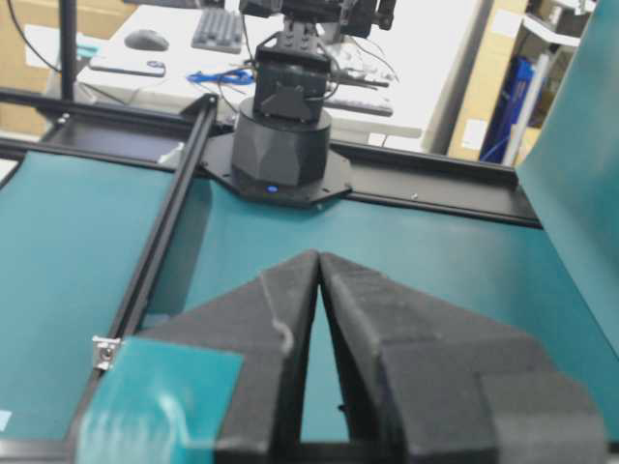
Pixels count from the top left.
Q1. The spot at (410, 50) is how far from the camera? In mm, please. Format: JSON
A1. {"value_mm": 1982}

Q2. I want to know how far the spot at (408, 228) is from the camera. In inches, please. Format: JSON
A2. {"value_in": 31.7}

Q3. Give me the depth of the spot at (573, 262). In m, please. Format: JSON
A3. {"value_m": 0.767}

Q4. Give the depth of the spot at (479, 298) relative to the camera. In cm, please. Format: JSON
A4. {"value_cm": 69.5}

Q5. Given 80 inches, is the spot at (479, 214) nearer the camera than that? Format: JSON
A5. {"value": true}

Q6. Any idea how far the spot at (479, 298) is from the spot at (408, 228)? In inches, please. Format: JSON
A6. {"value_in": 5.8}

